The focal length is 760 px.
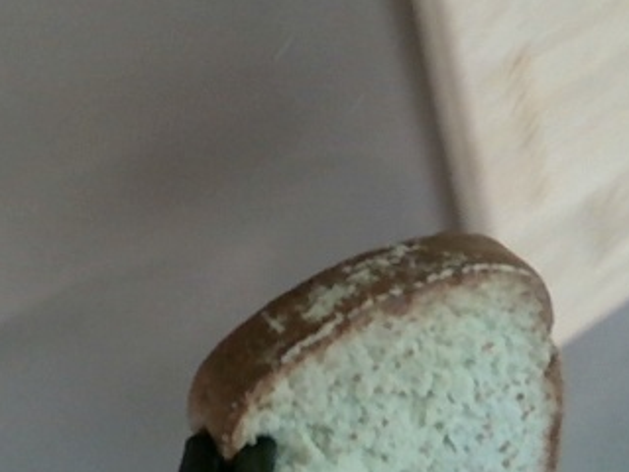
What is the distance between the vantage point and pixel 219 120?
0.248 metres

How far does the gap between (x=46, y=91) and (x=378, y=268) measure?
11.6 cm

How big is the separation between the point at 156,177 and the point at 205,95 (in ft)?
0.102

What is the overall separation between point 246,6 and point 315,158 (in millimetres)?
60

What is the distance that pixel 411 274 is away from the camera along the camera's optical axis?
0.549ft

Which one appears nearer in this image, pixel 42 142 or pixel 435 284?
pixel 435 284

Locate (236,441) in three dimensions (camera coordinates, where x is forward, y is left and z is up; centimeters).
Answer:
(15.2, 1.5, -4.1)

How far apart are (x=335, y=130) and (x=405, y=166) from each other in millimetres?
37

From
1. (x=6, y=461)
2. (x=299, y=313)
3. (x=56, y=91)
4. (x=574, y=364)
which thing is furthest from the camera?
(x=574, y=364)

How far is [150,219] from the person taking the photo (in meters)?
0.250

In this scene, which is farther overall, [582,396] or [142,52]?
[582,396]

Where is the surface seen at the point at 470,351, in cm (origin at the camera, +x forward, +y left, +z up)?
(17.9, -3.6, -2.7)

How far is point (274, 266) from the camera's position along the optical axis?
11.08 inches

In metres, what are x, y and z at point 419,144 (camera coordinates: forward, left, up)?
(0.292, -0.040, 0.035)

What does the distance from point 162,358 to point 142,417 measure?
2.5cm

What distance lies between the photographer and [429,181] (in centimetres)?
30.1

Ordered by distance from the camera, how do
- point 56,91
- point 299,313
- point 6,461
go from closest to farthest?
point 299,313, point 56,91, point 6,461

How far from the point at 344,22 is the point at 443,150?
0.070 metres

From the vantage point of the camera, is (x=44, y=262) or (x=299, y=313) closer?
(x=299, y=313)

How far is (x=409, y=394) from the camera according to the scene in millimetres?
174

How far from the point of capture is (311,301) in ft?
0.532

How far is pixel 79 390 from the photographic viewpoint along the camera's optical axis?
263 mm

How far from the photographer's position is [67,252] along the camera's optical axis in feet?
0.790
